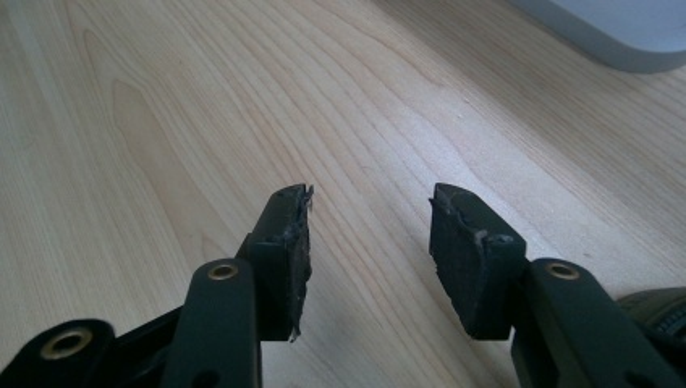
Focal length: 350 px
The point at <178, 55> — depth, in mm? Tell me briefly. From where the picture was taken, the point at <178, 55> is about 206 mm away.
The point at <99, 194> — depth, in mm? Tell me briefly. From where the picture was taken, the point at <99, 194> is about 191 mm away.
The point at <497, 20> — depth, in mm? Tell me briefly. From where the picture was taken, the point at <497, 20> is about 157 mm away.
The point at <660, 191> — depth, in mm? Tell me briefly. From where the picture was taken, the point at <660, 191> is about 121 mm away.
